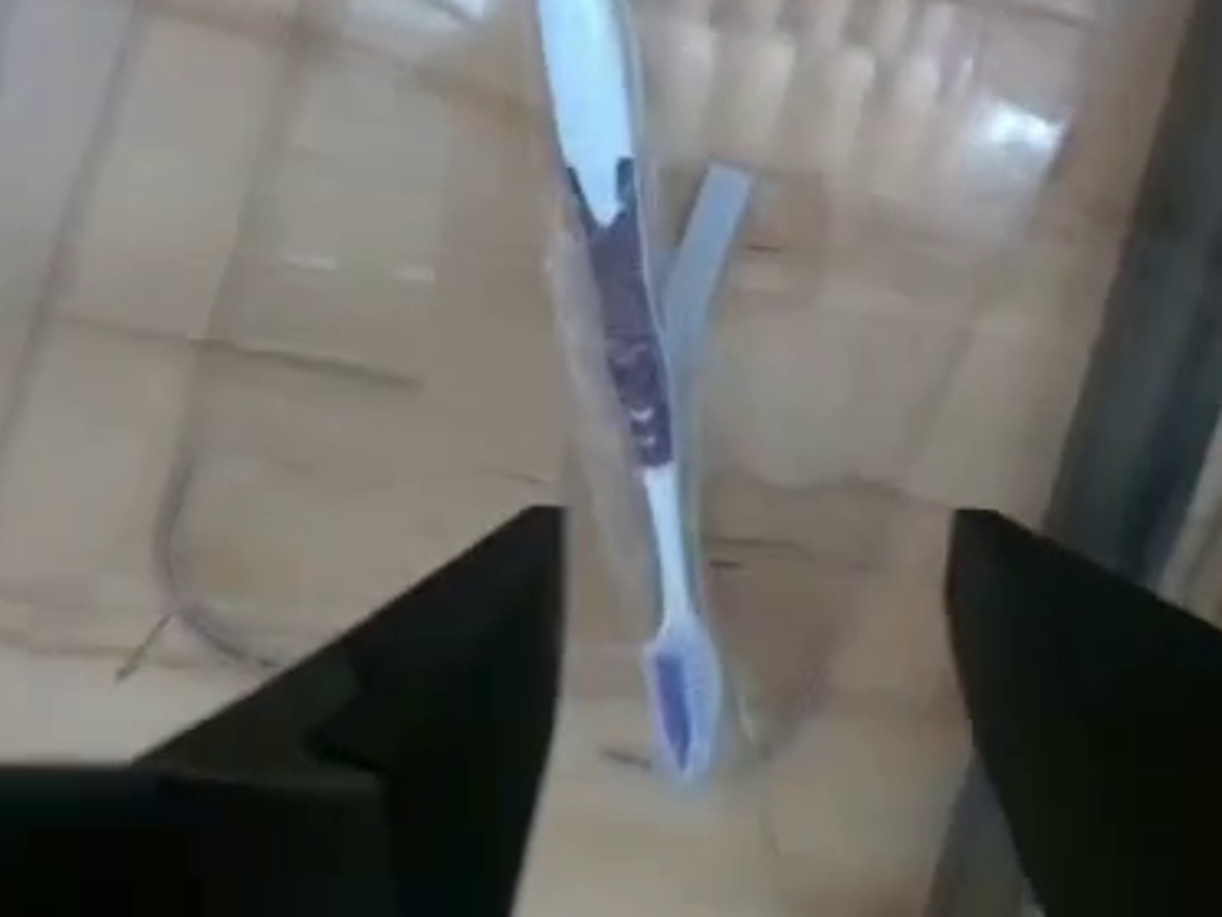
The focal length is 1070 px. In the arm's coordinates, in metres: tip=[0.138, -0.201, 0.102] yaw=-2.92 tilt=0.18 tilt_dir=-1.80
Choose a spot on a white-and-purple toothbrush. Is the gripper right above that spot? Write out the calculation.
White-and-purple toothbrush: at (606, 267)
Where the gripper would land: (670, 357)
Offset right in the picture ≈ -0.012 m
Offset up in the picture ≈ 0.018 m
Picture right, in the arm's axes = (cos(yaw), sin(yaw)) = (cos(-2.92), sin(-2.92)) = (-0.976, -0.220)
Picture up, in the arm's axes = (-sin(yaw), cos(yaw)) = (0.220, -0.976)
Move = offset right · picture right + offset up · picture up = -0.012 · (-0.976, -0.220) + 0.018 · (0.220, -0.976) = (0.016, -0.015) m
New position = tip + move = (0.138, -0.201) + (0.016, -0.015) = (0.154, -0.216) m
Length of the move = √(0.016² + (-0.015)²) = 0.022 m
Lined up (within 0.02 m)? 0.022 ≥ 0.02, so no
